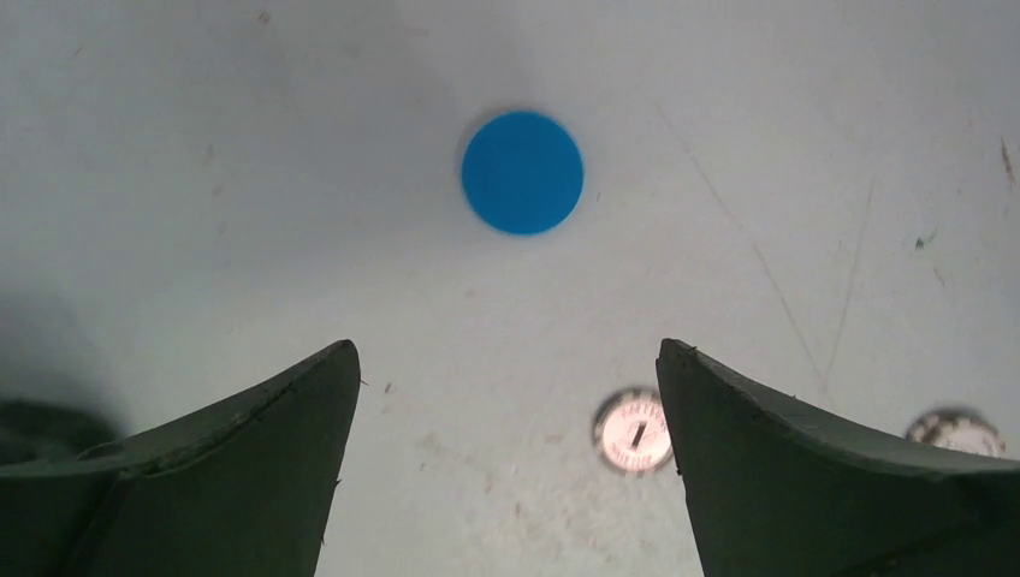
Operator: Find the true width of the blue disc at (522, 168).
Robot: I'd put it at 0.050 m.
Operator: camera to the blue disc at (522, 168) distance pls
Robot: Around 0.214 m.
